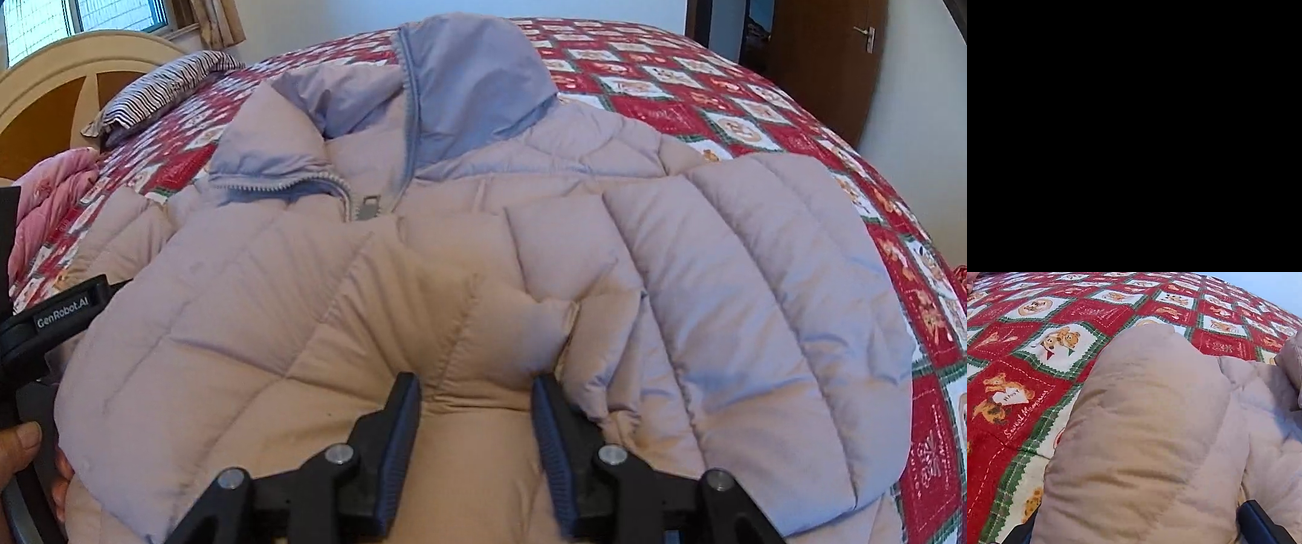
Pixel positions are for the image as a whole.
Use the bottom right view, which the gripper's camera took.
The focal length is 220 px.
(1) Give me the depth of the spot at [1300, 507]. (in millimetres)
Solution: 87
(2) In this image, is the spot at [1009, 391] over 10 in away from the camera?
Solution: No
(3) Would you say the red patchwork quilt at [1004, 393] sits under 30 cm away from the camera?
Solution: Yes
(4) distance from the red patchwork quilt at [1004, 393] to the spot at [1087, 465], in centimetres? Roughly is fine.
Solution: 12
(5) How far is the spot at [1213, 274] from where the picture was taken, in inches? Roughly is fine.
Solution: 53
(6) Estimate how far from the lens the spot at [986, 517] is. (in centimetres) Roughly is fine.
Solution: 9
